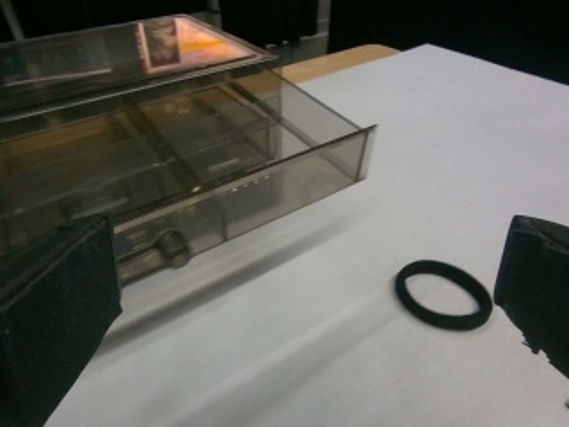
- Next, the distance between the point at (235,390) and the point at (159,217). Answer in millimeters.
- roughly 97 millimeters
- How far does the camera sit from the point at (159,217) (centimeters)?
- Somewhere near 12.9 centimeters.
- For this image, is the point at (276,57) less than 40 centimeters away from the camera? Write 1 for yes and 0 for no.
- 1
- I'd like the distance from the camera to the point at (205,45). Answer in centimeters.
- Close to 24.5 centimeters.
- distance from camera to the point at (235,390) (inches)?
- Maybe 7.0 inches.
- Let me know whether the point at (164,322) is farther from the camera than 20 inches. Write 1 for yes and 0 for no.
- 0
